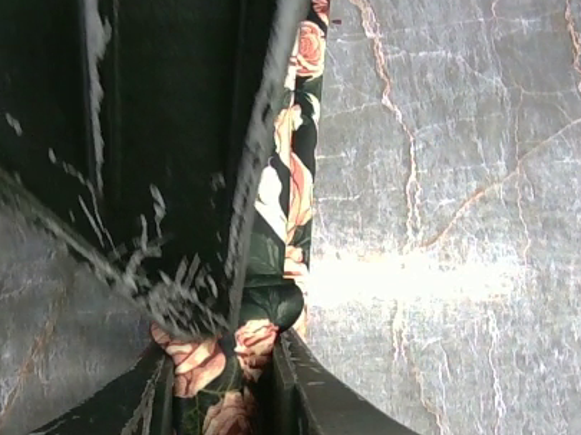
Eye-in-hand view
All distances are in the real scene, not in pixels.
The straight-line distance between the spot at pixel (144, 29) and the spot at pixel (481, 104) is 5.6in.
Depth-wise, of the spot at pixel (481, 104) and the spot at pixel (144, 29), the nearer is the spot at pixel (144, 29).
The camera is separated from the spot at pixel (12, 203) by 3.1in.
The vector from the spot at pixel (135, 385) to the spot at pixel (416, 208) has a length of 4.3in.
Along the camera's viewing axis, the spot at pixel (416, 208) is 7.0in out.
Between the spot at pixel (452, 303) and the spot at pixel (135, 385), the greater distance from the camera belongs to the spot at pixel (452, 303).
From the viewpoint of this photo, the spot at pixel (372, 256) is 6.7in away.
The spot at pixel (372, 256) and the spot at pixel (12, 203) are 4.4in apart.
